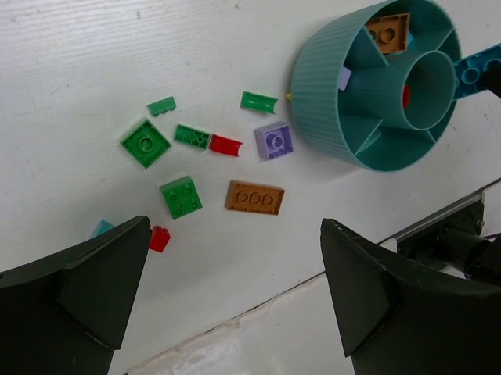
The teal divided bowl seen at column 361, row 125 is positioned to the gripper's right.
In the gripper's forward direction, the gap from the tips to the teal divided bowl measures 5.7 inches.
From the hand's current position, the purple brick seen at column 274, row 140 is to the right.
Looking down the gripper's axis, the fingertips are behind the purple brick seen at column 274, row 140 by 6.6 inches.
